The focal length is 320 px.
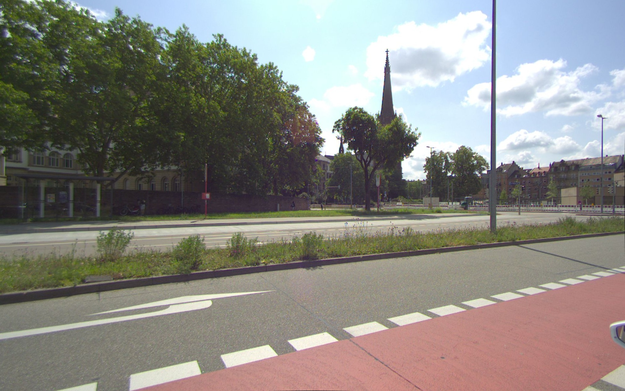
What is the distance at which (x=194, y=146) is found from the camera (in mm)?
27973

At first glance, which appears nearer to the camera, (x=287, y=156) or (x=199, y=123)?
(x=199, y=123)

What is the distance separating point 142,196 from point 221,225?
1642 cm

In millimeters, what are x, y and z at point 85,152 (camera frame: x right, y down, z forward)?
(-19525, -3659, 27284)

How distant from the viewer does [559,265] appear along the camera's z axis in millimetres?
7323

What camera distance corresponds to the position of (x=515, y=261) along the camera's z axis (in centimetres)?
744

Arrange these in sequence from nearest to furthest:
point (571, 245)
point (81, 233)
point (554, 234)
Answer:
1. point (571, 245)
2. point (554, 234)
3. point (81, 233)

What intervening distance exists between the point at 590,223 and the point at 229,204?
34.0 m

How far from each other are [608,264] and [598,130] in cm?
4813

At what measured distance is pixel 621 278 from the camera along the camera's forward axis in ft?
20.1

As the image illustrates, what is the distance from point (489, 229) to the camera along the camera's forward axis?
11912 mm

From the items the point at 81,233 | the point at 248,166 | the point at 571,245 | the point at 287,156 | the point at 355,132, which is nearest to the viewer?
the point at 571,245

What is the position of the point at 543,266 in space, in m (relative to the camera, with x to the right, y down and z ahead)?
(5.04, 1.45, 7.07)

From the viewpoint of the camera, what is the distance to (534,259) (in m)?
7.68

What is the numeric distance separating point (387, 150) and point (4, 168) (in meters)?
54.3

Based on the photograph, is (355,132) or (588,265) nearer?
(588,265)

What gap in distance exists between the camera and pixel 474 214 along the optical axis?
2867 centimetres

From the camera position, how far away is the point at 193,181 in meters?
50.4

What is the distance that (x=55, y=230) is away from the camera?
1479 cm

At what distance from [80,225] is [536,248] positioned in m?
19.2

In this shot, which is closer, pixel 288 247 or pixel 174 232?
pixel 288 247

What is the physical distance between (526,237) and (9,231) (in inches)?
838

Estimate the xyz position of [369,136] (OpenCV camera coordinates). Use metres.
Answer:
(5.85, -6.38, 34.39)
